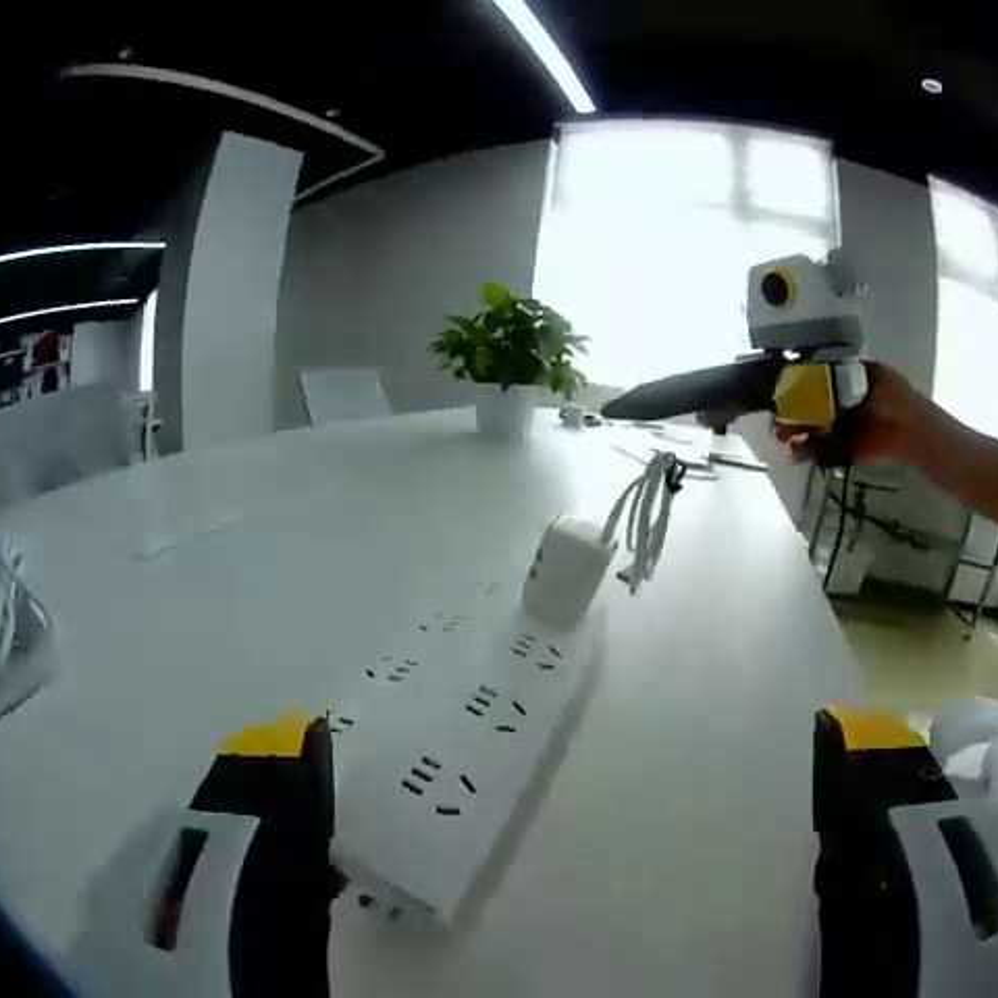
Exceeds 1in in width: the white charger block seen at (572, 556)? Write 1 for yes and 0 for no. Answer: 1
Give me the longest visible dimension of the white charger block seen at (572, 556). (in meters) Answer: 0.06m.
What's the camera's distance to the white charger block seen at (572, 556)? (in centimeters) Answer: 22cm.
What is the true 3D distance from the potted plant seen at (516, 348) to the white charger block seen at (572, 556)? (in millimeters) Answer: 777mm.
